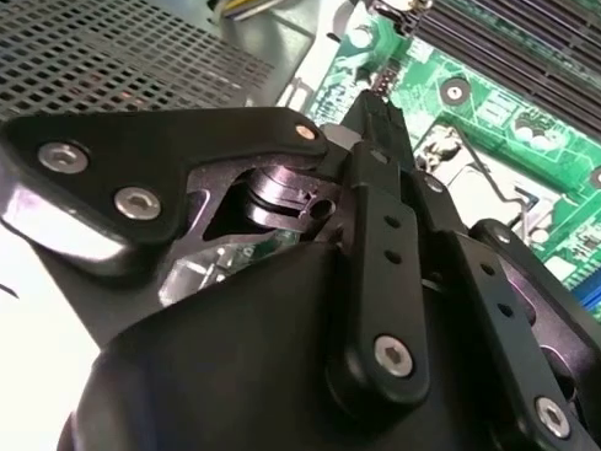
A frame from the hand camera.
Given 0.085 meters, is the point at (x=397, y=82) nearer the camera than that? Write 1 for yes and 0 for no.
0

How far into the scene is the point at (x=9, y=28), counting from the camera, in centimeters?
12.7 centimeters

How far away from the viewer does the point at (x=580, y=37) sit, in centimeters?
16.1 centimeters

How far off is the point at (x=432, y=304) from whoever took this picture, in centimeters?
9.7 centimeters

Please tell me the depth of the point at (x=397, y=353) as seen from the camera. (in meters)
0.071 meters

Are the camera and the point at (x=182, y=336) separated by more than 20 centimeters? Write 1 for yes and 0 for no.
0

